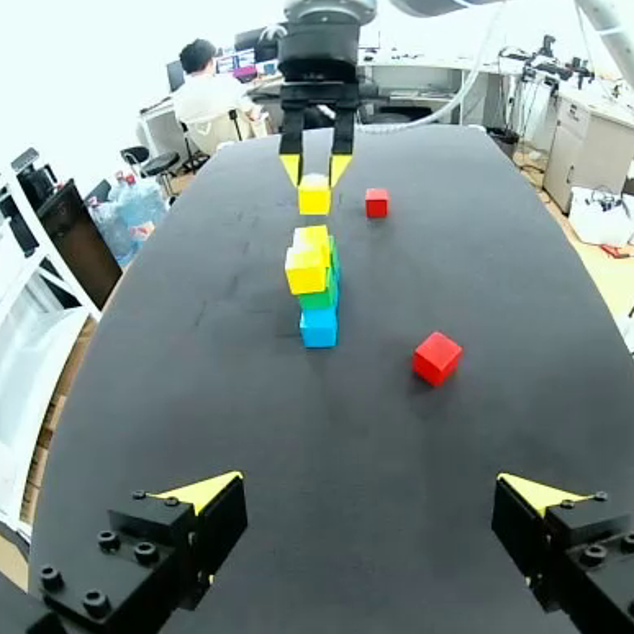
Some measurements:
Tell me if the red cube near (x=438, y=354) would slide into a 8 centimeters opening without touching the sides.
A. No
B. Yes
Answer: B.
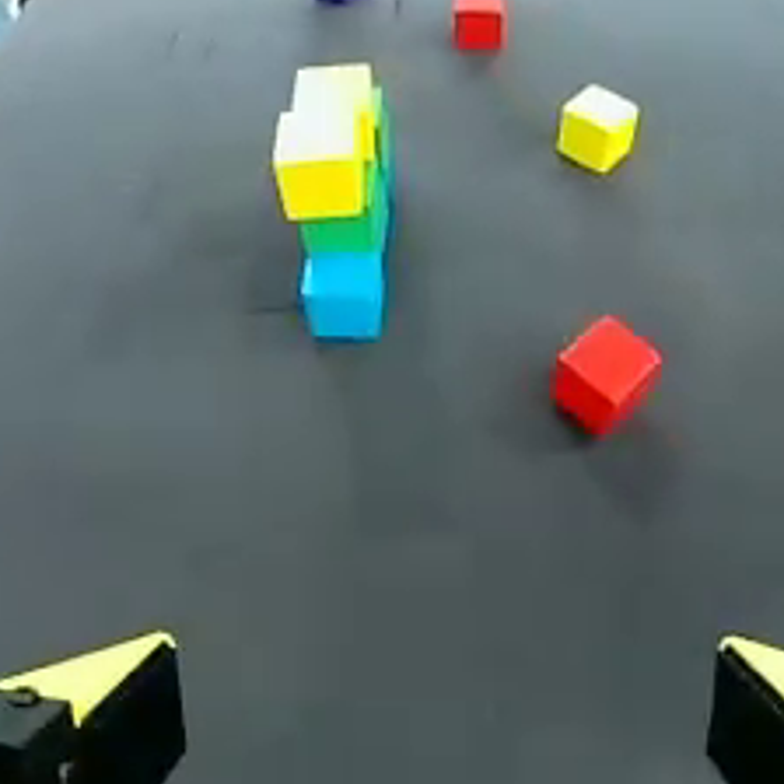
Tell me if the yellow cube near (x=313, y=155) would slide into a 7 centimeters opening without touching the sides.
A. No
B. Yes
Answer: B.
